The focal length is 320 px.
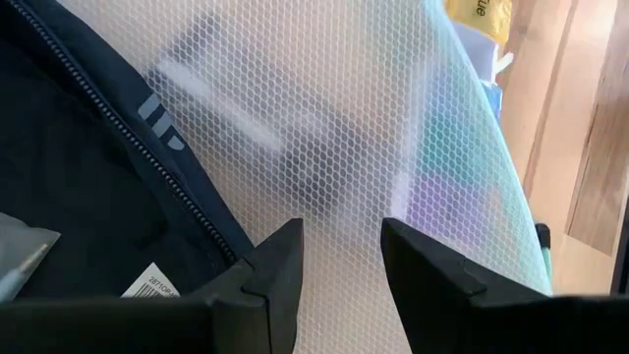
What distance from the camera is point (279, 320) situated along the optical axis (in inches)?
2.65

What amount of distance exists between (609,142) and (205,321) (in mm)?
324

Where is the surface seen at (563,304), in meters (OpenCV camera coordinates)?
(0.030, 0.015, 0.039)

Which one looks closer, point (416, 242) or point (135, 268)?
point (416, 242)

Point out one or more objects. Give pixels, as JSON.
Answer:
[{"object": "pouch", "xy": [373, 147]}]

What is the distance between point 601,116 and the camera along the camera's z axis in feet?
0.810

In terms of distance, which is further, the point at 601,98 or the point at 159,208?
the point at 601,98

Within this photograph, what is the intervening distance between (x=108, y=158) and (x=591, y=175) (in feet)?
1.047

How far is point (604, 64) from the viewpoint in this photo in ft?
0.832

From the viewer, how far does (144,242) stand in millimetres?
152

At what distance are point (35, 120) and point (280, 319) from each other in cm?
15.9

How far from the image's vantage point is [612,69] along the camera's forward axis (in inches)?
10.06

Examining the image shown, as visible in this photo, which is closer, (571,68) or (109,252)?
(109,252)

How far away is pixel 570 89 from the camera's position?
242mm

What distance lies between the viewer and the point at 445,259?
0.074 metres

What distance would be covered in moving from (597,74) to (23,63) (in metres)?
0.376

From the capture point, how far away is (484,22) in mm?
215

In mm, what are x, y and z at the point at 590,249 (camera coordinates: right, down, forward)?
(199, 51, 230)
